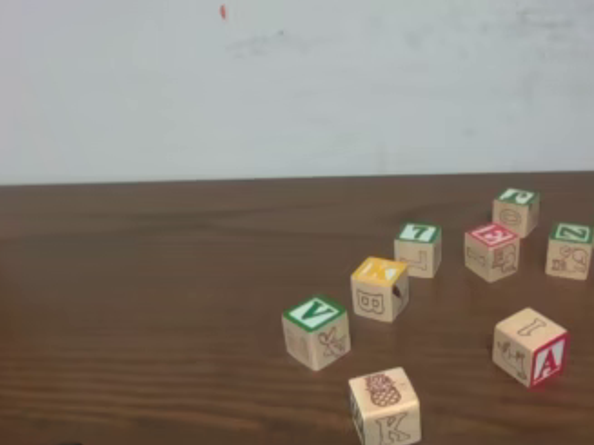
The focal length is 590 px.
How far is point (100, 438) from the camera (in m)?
0.328
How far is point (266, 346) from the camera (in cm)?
38.9
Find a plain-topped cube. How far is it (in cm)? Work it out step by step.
Pixel: (384, 398)
Endpoints: (353, 419), (418, 403)
Apparent size = √((418 − 353)² + (419 − 403)²) = 67 px
Real size ≈ 3.4 cm
Depth = focal length × real size / apparent size = 590 × 3.4 / 67 = 29.9 cm
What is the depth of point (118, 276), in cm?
47.8
